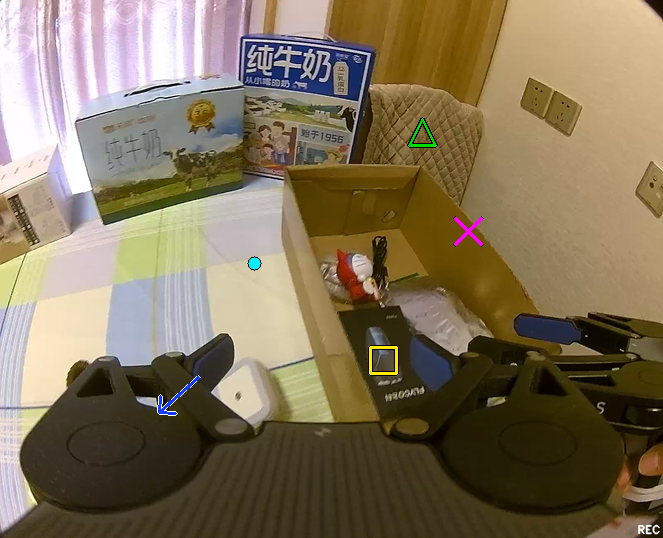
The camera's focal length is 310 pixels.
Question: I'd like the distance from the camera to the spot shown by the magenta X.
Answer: 35.9 centimetres.

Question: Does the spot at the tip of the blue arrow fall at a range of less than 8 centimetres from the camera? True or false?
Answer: True.

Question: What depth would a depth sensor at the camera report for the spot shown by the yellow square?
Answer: 30.1 centimetres.

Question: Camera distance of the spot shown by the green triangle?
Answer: 67.0 centimetres.

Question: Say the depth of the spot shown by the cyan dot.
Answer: 43.2 centimetres.

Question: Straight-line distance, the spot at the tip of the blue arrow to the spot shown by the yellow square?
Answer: 27.0 centimetres.

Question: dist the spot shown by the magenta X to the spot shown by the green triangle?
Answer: 41.8 centimetres.

